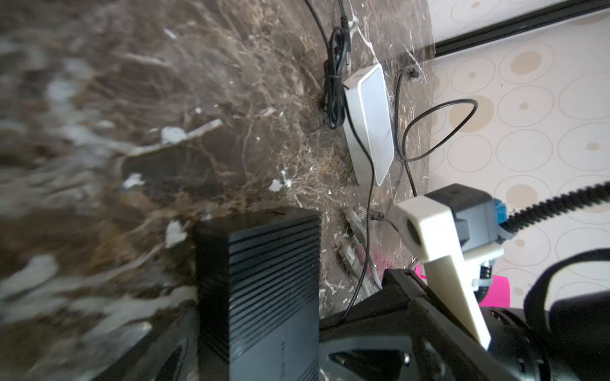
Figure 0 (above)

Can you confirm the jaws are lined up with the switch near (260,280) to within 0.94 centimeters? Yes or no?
No.
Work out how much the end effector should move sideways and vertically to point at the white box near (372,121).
Right by 7.1 centimeters and up by 5.0 centimeters.
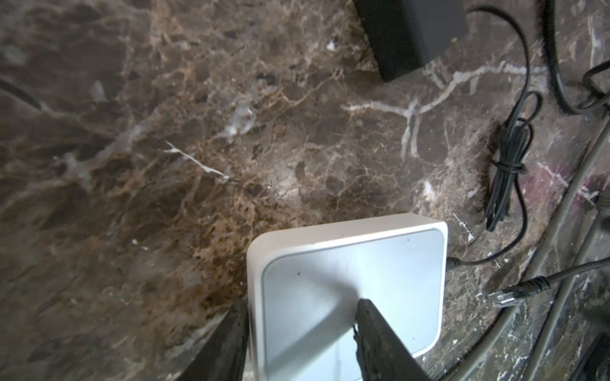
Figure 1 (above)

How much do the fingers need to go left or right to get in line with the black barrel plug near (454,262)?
Right by 11.1 centimeters.
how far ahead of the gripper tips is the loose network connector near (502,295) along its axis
5.3 centimeters.
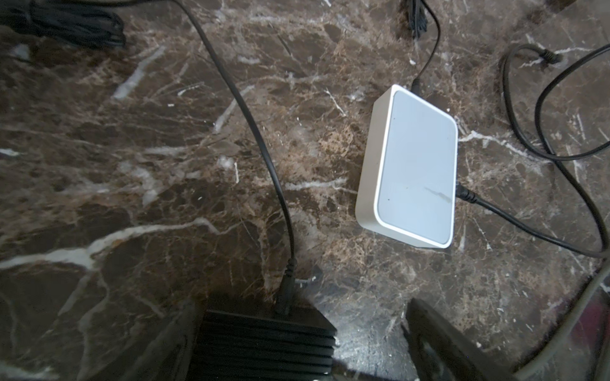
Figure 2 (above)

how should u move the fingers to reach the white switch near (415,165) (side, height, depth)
Right by 8.5 centimeters, up by 3.3 centimeters and forward by 8.5 centimeters.
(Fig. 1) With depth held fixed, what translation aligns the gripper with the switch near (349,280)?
Right by 2.1 centimeters and up by 1.4 centimeters.
